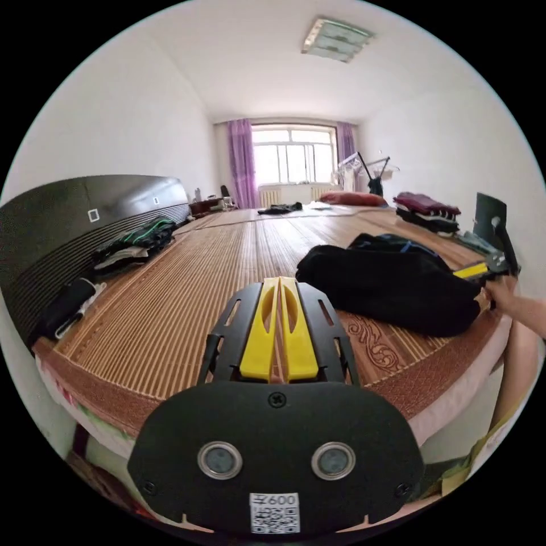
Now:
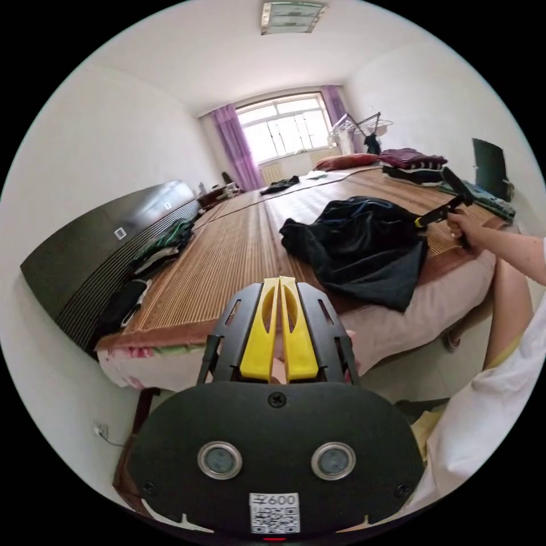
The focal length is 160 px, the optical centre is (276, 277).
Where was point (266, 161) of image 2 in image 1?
[267, 185]
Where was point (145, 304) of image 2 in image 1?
[89, 314]
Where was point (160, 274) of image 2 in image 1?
[118, 279]
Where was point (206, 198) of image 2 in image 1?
[199, 205]
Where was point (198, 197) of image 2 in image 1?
[192, 202]
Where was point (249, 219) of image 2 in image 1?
[244, 235]
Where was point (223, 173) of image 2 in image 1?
[222, 186]
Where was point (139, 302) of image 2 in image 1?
[82, 311]
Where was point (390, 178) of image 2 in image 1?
[403, 221]
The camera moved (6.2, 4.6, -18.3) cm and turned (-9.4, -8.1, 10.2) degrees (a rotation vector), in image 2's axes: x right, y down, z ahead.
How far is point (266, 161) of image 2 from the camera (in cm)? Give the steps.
Match in image 1: (267, 185)
Lens distortion: too large to triangulate
Depth by eye ≈ 403.0 cm
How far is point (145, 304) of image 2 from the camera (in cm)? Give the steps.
Match in image 1: (89, 314)
Lens distortion: too large to triangulate
Depth by eye ≈ 52.8 cm
